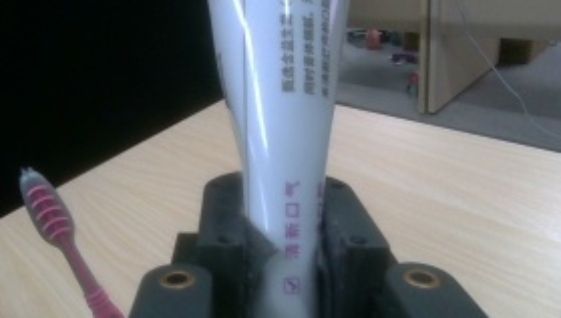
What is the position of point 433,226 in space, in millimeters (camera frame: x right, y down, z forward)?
(121, 55, 365)

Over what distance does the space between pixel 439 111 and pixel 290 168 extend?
1.942 m

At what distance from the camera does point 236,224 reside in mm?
83

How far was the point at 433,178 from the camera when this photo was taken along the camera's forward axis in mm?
421

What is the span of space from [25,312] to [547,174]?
1.520 ft

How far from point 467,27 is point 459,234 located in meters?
1.504

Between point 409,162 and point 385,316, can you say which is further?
point 409,162

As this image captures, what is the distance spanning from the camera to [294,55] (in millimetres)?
86

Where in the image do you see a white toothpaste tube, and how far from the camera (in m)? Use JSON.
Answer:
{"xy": [280, 89], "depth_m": 0.085}

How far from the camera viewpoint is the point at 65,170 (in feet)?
2.049

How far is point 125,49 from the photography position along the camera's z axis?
652 millimetres

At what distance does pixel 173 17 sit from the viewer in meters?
0.697

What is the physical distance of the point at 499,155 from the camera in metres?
0.434

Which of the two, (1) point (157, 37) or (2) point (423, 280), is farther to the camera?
(1) point (157, 37)

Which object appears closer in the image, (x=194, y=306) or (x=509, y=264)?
(x=194, y=306)

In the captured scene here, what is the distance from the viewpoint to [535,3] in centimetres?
148.8

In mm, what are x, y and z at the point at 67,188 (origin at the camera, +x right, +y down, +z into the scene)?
(-260, 35, 507)

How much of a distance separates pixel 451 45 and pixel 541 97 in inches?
17.44
